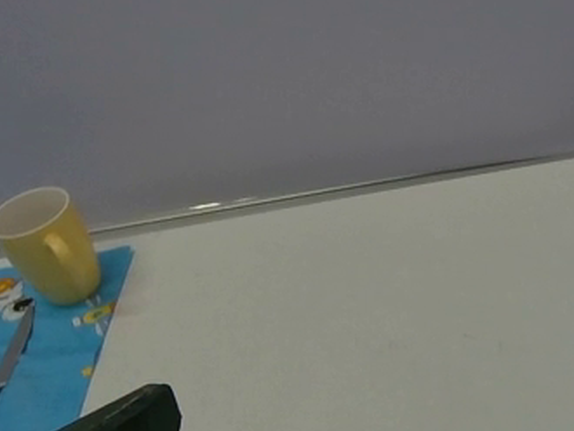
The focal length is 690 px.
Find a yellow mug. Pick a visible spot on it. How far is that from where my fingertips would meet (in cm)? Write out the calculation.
Where the fingertips would meet: pixel (376, 399), depth ≈ 14.9 cm
Yellow mug: pixel (37, 226), depth ≈ 63.3 cm
Forward = object depth - fingertip depth = 63.3 - 14.9 = 48.4 cm
Right of the fingertips ≈ -31.5 cm
Down from the fingertips ≈ -9.2 cm
Distance = √(forward² + right² + down²) = √(48.4² + (-31.5)² + (-9.2)²) = 58.5 cm
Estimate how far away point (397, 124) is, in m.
0.753
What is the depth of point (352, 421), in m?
0.544
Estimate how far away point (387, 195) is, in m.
0.759
